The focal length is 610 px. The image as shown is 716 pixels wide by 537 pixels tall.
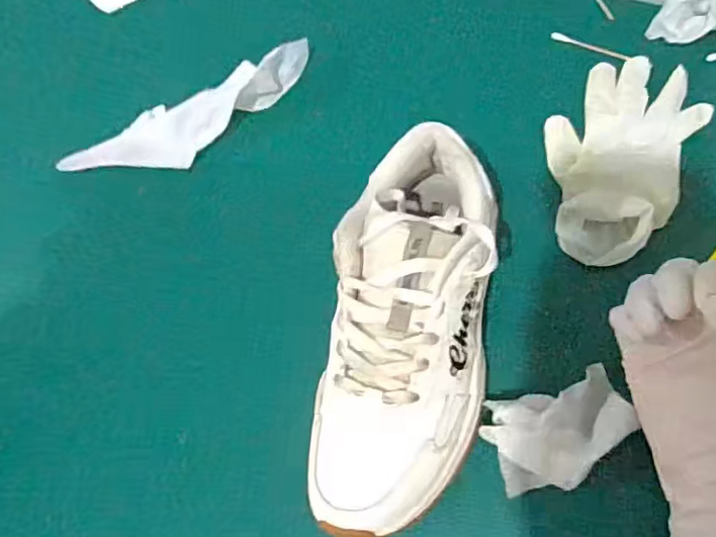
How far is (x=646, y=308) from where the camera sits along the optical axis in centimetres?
32.0

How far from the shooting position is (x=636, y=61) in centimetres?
47.6

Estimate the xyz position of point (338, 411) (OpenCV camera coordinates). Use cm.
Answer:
(-0.8, 8.2, 36.8)

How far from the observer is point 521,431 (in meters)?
0.376

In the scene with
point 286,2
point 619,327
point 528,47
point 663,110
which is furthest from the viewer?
point 286,2

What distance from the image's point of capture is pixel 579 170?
17.99 inches

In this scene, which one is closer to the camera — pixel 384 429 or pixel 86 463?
pixel 384 429

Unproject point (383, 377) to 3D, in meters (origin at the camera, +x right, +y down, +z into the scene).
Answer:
(0.018, 0.063, 0.363)

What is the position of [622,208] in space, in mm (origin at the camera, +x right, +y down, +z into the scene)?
(194, -44, 419)

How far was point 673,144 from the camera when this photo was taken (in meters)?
0.446

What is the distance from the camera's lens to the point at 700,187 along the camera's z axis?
1.395 ft

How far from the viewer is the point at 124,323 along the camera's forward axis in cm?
49.2

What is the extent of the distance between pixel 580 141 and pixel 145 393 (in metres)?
0.375

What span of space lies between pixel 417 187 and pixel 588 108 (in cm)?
16.4

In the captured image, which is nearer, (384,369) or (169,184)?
(384,369)

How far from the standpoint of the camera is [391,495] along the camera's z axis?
14.04 inches

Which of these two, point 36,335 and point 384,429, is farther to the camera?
point 36,335

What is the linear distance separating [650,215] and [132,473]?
0.399 meters

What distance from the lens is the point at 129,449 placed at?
46.3 cm

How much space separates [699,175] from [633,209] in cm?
7.2

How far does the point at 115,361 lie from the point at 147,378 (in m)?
0.024

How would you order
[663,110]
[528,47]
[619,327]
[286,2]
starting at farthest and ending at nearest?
[286,2], [528,47], [663,110], [619,327]

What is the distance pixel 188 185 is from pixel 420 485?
310mm
